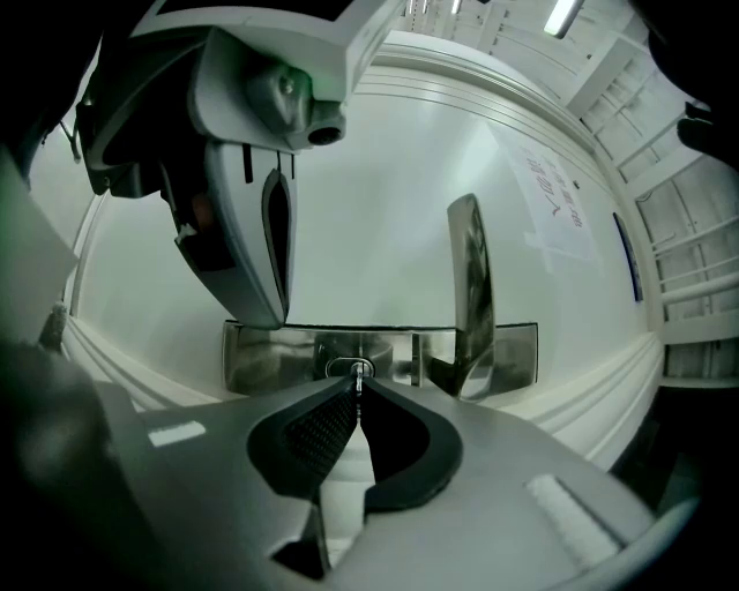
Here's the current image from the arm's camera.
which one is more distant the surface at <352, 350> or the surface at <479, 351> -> The surface at <352, 350>.
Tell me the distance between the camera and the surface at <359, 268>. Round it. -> Approx. 16 cm.
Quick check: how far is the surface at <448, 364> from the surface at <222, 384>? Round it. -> Approx. 20 cm.
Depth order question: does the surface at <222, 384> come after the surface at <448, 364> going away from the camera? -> Yes.
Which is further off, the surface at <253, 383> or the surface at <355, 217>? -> The surface at <355, 217>.
